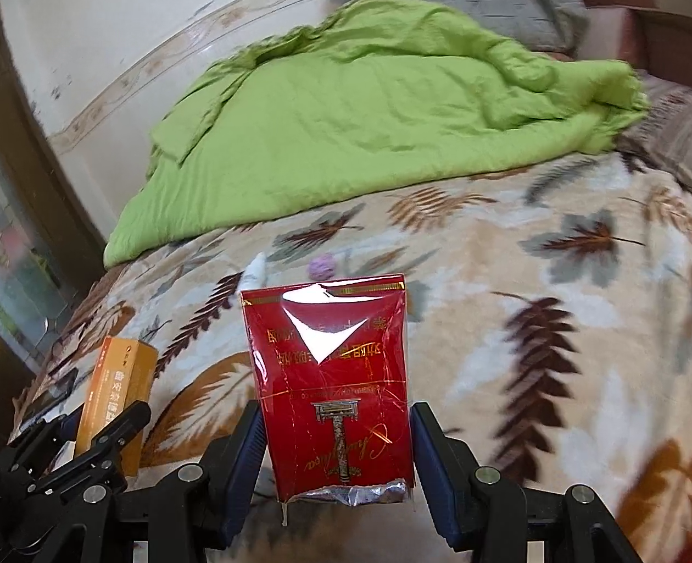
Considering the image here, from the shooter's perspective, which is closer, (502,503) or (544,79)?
(502,503)

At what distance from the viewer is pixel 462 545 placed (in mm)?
55

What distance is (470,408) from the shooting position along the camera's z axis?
0.642 feet

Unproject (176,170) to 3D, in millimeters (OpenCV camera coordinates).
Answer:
(-374, -259, 659)

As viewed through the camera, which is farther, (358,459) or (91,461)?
(91,461)

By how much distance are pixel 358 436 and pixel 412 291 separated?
23.1 cm

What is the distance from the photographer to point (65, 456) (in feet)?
0.843

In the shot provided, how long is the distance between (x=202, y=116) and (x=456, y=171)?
0.546 meters

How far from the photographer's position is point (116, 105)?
860 millimetres

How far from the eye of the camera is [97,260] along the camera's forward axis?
103.1cm

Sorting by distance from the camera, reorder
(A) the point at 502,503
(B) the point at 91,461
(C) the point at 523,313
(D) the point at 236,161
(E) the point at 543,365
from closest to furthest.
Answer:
(A) the point at 502,503 < (B) the point at 91,461 < (E) the point at 543,365 < (C) the point at 523,313 < (D) the point at 236,161

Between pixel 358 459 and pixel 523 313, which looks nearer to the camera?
pixel 358 459

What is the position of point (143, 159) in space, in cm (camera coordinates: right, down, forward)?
(-71.4, -45.9, 99.7)

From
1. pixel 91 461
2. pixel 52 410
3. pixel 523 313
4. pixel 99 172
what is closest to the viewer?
pixel 91 461

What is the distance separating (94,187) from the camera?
1025 millimetres

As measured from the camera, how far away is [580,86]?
1.346 feet

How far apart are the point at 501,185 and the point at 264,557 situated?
51.9 cm

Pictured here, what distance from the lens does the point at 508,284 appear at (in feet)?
0.920

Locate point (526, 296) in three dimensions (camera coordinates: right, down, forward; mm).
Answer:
(155, 9, 261)

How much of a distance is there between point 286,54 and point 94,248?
0.962m

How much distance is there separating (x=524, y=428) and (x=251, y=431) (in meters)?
0.165

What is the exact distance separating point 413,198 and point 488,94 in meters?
0.309

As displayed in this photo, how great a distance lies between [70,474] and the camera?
0.116m
